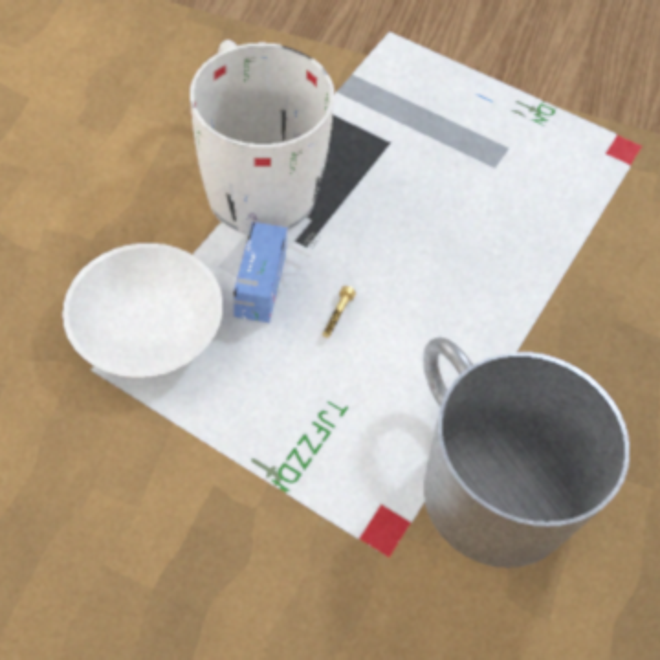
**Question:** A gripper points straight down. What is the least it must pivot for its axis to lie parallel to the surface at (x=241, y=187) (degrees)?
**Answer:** 3°

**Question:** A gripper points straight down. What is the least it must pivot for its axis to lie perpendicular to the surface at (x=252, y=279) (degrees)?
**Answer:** 0°

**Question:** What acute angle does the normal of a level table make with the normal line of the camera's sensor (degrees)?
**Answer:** 32°

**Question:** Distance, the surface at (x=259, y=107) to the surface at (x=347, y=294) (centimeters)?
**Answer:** 15.2cm

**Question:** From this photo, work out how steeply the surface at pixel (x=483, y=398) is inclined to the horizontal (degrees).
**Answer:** 87°

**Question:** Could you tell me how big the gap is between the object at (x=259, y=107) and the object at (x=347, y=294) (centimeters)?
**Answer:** 6.1cm

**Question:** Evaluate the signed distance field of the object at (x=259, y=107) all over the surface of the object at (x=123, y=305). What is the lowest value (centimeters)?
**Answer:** 4.4cm

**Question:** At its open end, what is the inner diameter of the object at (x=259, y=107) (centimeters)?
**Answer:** 8.8cm

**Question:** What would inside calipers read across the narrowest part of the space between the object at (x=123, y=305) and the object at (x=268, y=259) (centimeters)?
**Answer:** 0.7cm

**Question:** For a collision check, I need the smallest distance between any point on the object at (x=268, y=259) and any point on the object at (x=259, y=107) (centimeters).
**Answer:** 0.8cm

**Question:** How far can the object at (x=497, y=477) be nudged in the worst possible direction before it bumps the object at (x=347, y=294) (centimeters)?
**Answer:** 7.0cm

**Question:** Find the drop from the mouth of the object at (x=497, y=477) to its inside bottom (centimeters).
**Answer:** 8.0cm

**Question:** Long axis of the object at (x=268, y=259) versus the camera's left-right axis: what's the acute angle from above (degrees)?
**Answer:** 81°

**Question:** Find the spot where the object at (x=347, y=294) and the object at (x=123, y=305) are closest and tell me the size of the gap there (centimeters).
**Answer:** 6.7cm

